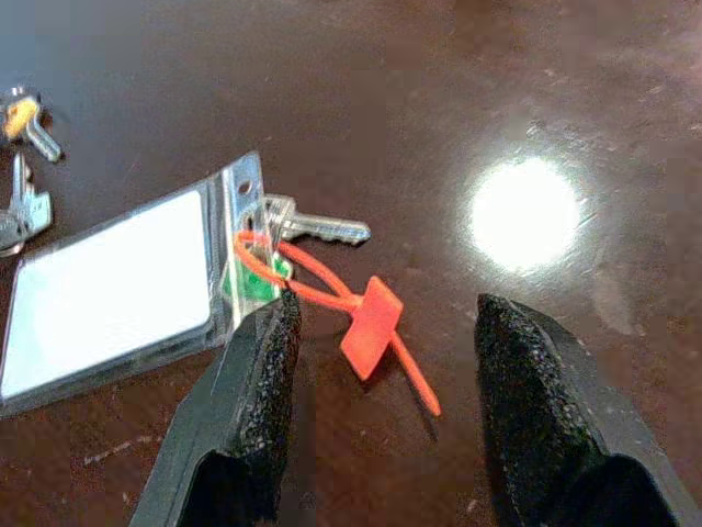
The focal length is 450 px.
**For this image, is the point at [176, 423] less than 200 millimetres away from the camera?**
Yes

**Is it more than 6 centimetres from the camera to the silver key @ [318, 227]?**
Yes

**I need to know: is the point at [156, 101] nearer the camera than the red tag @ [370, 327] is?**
No

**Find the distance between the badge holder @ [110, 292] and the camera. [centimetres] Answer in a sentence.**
The badge holder @ [110, 292] has a depth from the camera of 15.2 centimetres.

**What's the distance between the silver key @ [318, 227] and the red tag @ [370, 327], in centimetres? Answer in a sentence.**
The real-world distance between the silver key @ [318, 227] and the red tag @ [370, 327] is approximately 4.3 centimetres.

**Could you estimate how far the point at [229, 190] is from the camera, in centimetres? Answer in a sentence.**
From where the picture was taken, the point at [229, 190] is about 16.0 centimetres away.

